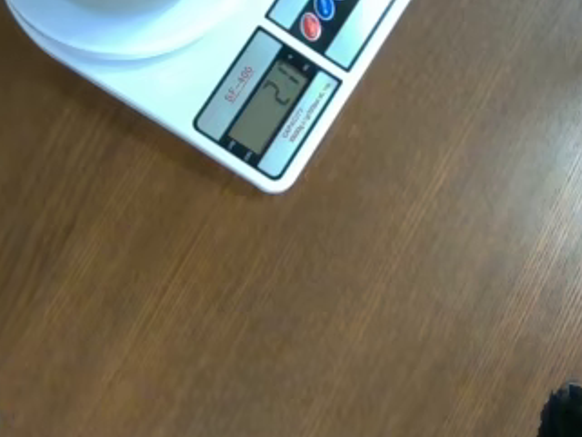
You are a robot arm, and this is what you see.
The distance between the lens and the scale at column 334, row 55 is 33cm.
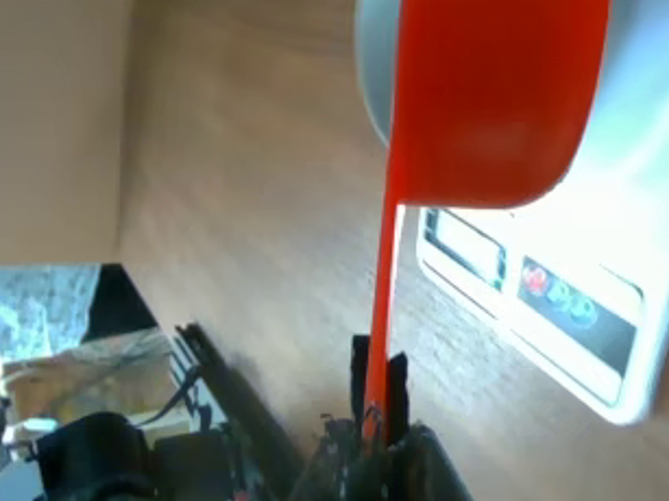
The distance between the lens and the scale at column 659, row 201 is 25cm.
